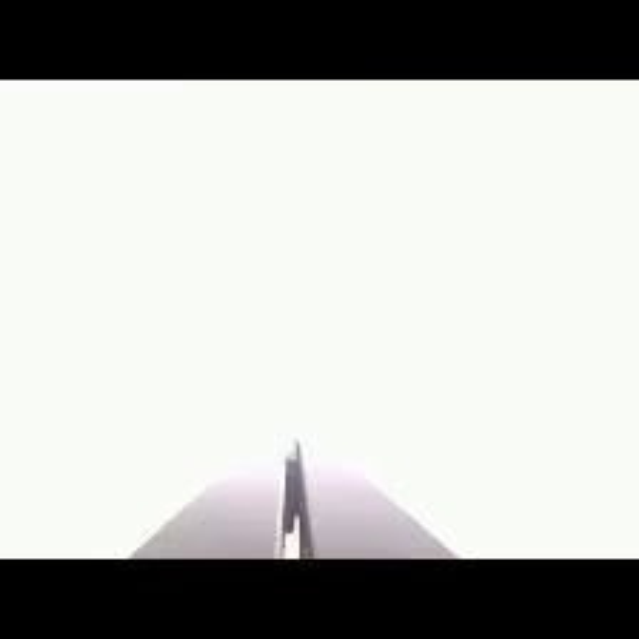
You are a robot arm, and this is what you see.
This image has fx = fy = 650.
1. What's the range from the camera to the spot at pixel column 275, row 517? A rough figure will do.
around 11 cm
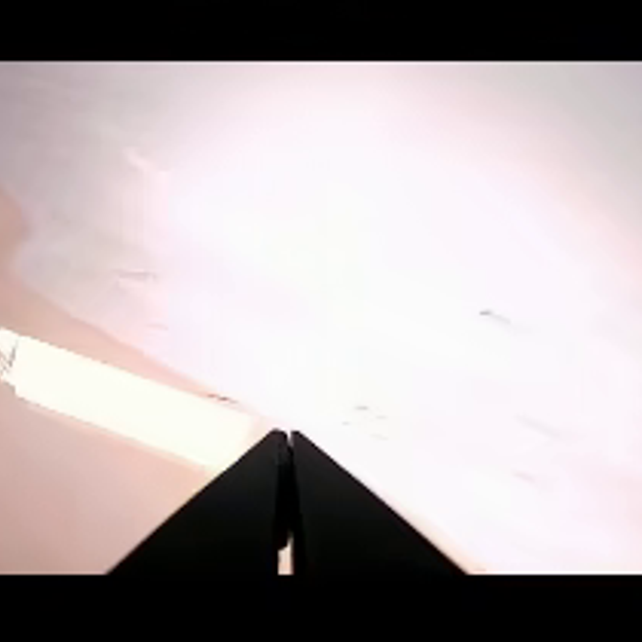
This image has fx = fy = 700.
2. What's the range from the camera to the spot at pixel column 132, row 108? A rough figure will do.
around 40 cm
